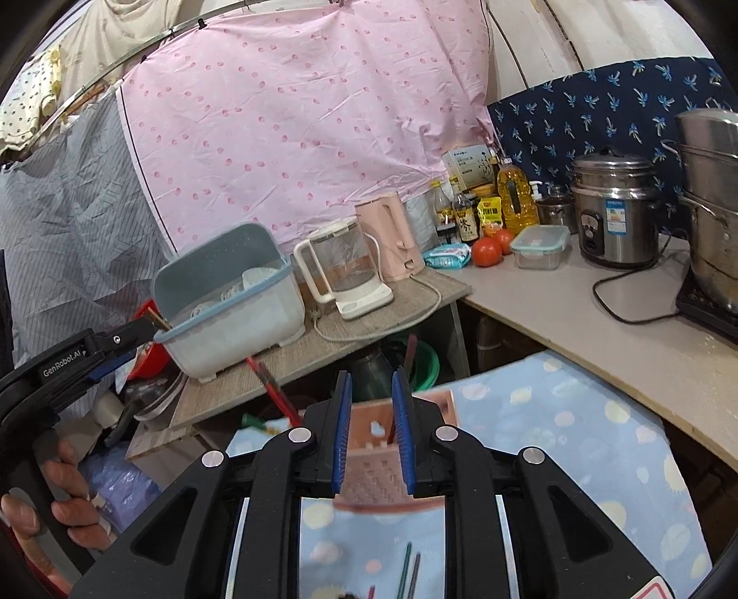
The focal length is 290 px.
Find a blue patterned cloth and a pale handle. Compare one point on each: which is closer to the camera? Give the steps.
Blue patterned cloth: pixel (570, 104), depth ≈ 55.5 cm
Pale handle: pixel (321, 298), depth ≈ 74.5 cm
Compare the depths: 55.5 < 74.5
Answer: blue patterned cloth
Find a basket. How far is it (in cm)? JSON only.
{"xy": [372, 487], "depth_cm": 27.5}
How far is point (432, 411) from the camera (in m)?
0.093
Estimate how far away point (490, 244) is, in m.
0.745
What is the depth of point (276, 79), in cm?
65.1
